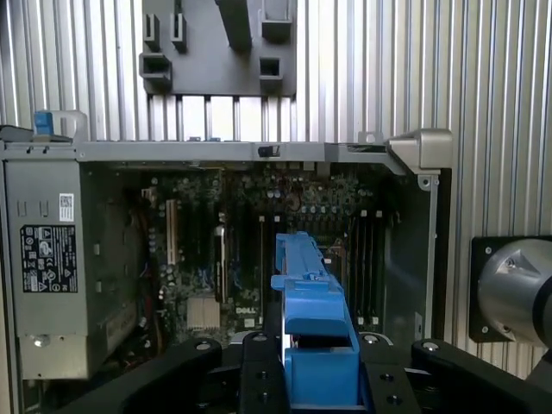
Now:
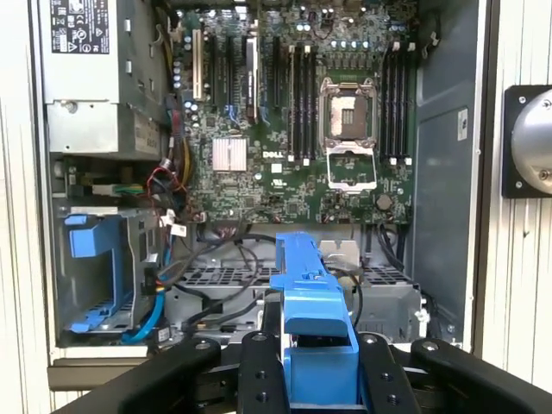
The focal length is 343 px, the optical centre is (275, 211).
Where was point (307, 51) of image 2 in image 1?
[277, 220]
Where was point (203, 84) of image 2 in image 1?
[178, 250]
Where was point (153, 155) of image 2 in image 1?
[129, 329]
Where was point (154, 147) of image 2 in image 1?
[130, 321]
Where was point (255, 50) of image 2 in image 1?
[223, 244]
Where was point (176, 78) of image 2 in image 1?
[151, 244]
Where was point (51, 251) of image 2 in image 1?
out of view
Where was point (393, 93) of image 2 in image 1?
[362, 252]
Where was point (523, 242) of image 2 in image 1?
hidden
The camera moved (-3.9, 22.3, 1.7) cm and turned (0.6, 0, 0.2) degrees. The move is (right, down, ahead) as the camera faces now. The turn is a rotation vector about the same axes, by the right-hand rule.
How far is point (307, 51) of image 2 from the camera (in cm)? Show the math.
Same point in image 1: (277, 220)
Lens distortion: small
Without the rotation = (277, 220) rotated by (-0.6, 0, -0.2) degrees = (277, 224)
Parallax in y = 224 - 51 = 173 px
Pixels from centre = 224 - 211 = 13 px
Depth = (focal length · move down - pixels from centre · move ahead) / parallax = (343 · 22.3 - 13 · 1.7) / 173 = (7648.9 - 22.1) / 173 = 7626.8 / 173 = 44.1 cm
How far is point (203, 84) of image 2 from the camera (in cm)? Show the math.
Same point in image 1: (178, 250)
Lens distortion: small
Without the rotation = (178, 250) rotated by (-0.6, 0, -0.2) degrees = (178, 254)
Parallax in y = 254 - 84 = 170 px
Pixels from centre = 254 - 211 = 43 px
Depth = (focal length · move down - pixels from centre · move ahead) / parallax = (343 · 22.3 - 43 · 1.7) / 170 = (7648.9 - 73.1) / 170 = 7575.8 / 170 = 44.6 cm
